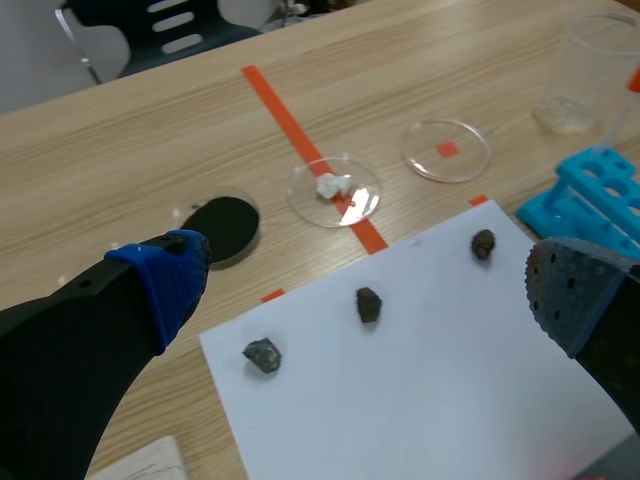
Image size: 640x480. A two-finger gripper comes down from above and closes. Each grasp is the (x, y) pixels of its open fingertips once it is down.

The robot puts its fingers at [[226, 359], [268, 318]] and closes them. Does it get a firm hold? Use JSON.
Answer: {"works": false, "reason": "slips"}

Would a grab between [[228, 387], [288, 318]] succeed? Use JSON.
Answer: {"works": true}

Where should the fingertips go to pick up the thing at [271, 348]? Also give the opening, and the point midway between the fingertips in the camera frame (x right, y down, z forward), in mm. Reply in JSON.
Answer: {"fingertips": [[237, 373], [290, 342]], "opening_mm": 45, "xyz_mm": [-45, 85, 301]}

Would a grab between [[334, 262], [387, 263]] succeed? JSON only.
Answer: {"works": false, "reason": "misses"}

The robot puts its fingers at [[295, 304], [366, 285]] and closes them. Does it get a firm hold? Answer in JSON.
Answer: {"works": false, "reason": "slips"}

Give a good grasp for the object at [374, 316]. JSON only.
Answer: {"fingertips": [[344, 310], [392, 304]]}

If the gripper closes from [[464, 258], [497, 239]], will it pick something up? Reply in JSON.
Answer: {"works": true}

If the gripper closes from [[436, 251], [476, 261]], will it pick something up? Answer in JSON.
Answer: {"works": false, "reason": "finger_hits_object"}

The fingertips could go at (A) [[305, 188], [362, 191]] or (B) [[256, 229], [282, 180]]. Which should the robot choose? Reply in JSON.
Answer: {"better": "A", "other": "misses"}

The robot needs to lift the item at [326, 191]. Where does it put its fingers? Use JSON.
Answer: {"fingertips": [[331, 208], [336, 173]]}

